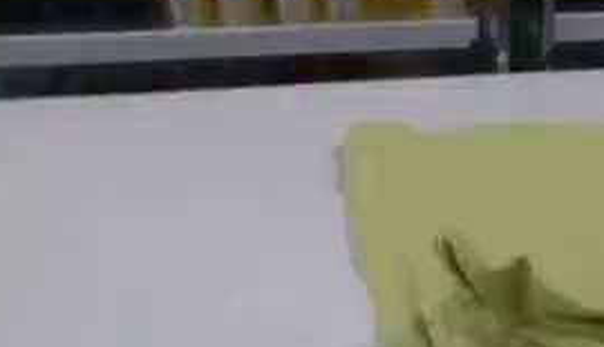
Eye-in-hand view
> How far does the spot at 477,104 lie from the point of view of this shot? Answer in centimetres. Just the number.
52.0
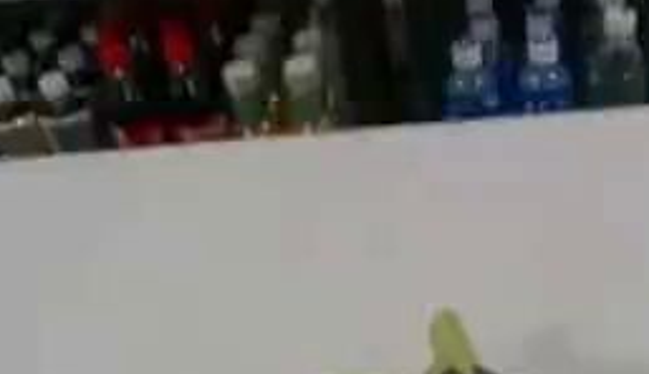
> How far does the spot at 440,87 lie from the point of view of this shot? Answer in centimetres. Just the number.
90.9
